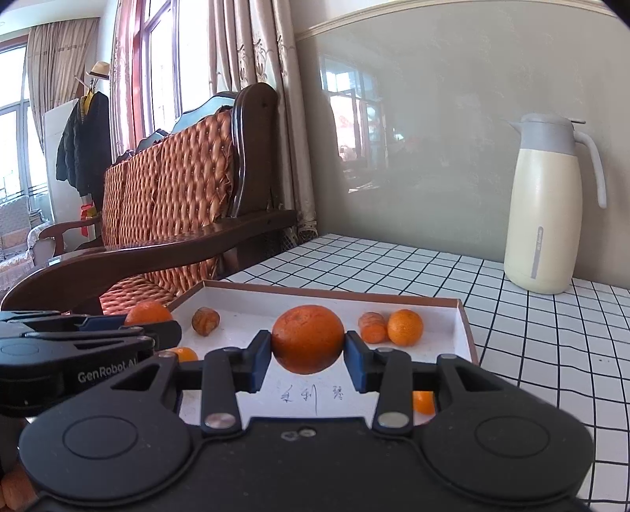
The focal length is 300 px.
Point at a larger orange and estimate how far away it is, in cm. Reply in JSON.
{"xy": [307, 334], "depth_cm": 13.5}
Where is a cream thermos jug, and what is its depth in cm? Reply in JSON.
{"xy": [545, 208], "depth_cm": 31.8}
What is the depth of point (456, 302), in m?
0.292
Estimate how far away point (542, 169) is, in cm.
30.8
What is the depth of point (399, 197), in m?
0.625
